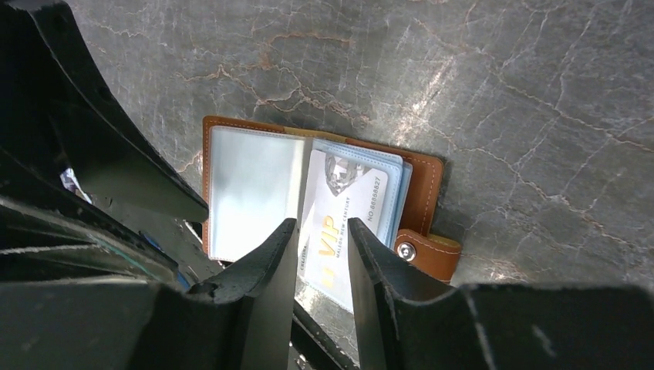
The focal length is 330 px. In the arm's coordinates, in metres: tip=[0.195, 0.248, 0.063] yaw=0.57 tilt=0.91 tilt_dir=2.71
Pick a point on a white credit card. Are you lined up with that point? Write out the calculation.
White credit card: pixel (346, 194)
Spot straight below the gripper: (364, 208)
Offset right in the picture ≈ -0.012 m
Offset up in the picture ≈ 0.007 m
Picture right, in the arm's axes = (cos(yaw), sin(yaw)) = (cos(0.57), sin(0.57)) = (0.842, 0.540)
Picture up, in the arm's axes = (-sin(yaw), cos(yaw)) = (-0.540, 0.842)
Move = offset right * picture right + offset up * picture up = -0.012 * (0.842, 0.540) + 0.007 * (-0.540, 0.842) = (-0.014, -0.001) m
New position = tip + move = (0.195, 0.248) + (-0.014, -0.001) = (0.181, 0.247) m
Length of the move = sqrt((-0.014)^2 + (-0.001)^2) = 0.014 m
Lined up (within 0.02 m)? 0.014 < 0.02, so yes
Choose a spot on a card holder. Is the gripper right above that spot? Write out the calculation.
Card holder: pixel (434, 254)
Spot straight below the gripper: (364, 208)
Offset right in the picture ≈ 0.039 m
Offset up in the picture ≈ -0.018 m
Picture right, in the arm's axes = (cos(yaw), sin(yaw)) = (cos(0.57), sin(0.57)) = (0.842, 0.540)
Picture up, in the arm's axes = (-sin(yaw), cos(yaw)) = (-0.540, 0.842)
Move = offset right * picture right + offset up * picture up = 0.039 * (0.842, 0.540) + (-0.018) * (-0.540, 0.842) = (0.043, 0.006) m
New position = tip + move = (0.195, 0.248) + (0.043, 0.006) = (0.238, 0.254) m
Length of the move = sqrt(0.043^2 + 0.006^2) = 0.043 m
Lined up (within 0.02 m)? 0.043 >= 0.02, so no
